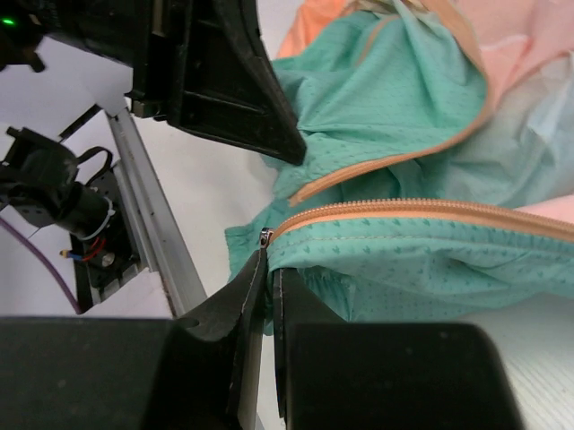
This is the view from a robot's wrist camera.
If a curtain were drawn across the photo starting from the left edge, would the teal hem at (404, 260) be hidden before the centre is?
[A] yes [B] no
[B]
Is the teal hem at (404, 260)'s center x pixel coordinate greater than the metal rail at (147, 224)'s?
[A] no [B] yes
[B]
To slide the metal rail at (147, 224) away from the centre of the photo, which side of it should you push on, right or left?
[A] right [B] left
[A]
